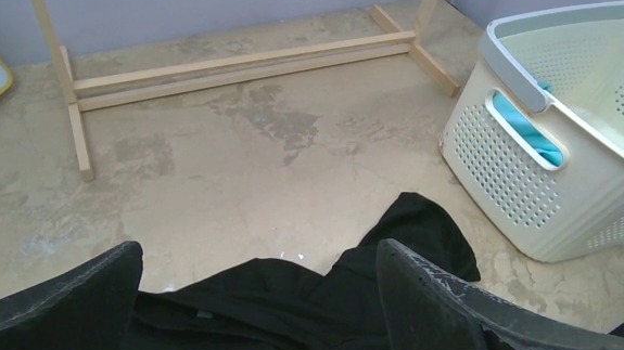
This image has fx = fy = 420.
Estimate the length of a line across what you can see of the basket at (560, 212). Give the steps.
Physical span ≈ 30.7 cm
Edge pixels: (532, 13), (532, 257)
Apparent span = 257 - 13 = 244 px
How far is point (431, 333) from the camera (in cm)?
9.6
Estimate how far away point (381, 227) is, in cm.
52.1
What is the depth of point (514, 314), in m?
0.081
